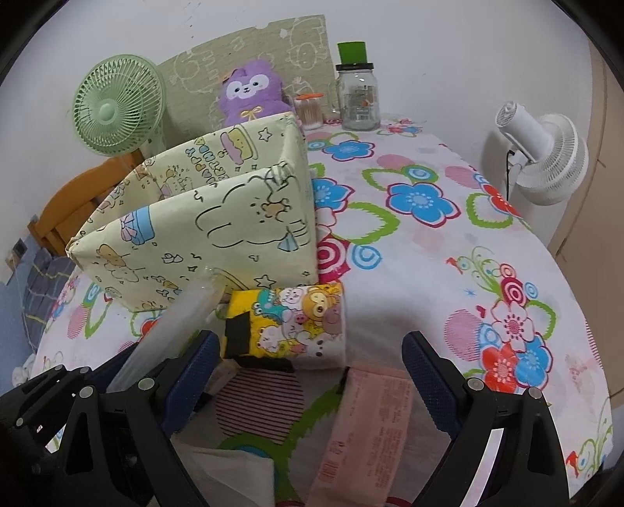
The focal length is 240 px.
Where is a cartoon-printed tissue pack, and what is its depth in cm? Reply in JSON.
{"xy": [289, 328], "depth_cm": 13.3}
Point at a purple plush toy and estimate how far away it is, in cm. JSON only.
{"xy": [252, 92], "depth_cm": 36.8}
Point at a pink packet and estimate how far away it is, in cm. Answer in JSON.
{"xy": [365, 447], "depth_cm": 9.3}
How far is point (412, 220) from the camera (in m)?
0.21
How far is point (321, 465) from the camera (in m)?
0.09
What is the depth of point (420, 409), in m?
0.11
